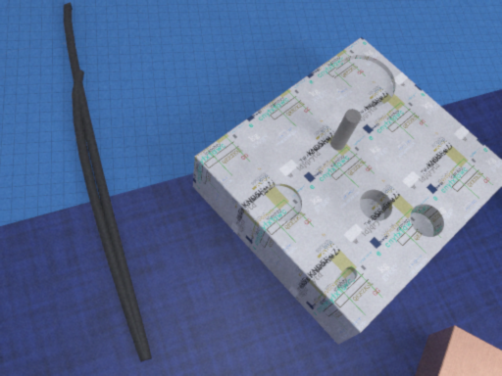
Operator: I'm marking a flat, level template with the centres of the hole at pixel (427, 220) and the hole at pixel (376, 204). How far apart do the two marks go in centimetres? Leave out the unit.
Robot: 3.3
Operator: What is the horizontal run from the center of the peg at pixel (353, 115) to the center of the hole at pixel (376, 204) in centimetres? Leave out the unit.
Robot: 4.7
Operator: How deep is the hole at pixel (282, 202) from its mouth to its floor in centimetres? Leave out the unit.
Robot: 0.3
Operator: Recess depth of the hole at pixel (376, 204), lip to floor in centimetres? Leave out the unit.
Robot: 1.4
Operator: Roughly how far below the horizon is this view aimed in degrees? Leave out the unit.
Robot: 64
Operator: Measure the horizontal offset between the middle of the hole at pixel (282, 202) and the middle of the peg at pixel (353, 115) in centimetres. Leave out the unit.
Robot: 5.8
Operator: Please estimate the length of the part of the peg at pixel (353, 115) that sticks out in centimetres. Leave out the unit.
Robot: 3.4
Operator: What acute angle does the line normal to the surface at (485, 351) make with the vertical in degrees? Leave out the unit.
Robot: 0
